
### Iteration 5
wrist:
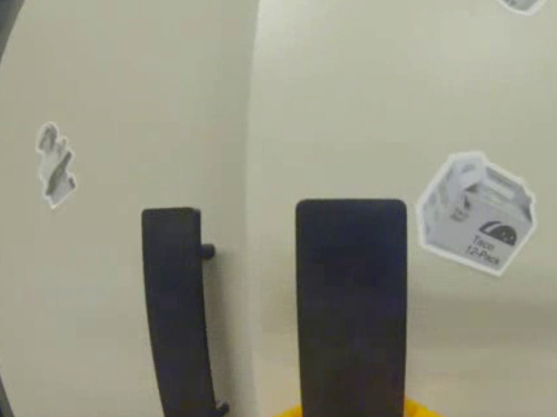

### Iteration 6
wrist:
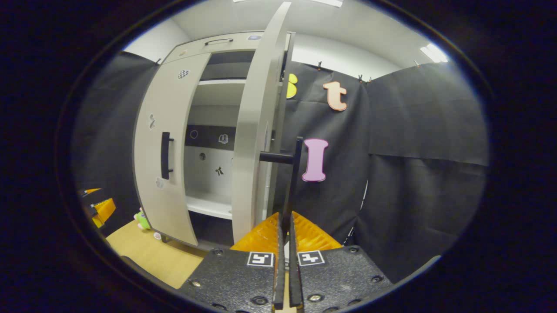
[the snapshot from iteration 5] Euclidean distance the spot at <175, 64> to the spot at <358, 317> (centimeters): 20
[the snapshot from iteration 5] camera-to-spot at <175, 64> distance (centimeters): 23
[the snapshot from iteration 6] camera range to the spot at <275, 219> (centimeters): 12
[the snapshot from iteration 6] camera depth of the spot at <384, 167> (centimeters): 76
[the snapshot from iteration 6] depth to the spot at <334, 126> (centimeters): 89
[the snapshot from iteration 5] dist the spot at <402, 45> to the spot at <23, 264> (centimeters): 28
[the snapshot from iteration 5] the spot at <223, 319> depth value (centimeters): 21
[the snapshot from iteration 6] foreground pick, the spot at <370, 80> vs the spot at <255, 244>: spot at <255, 244>
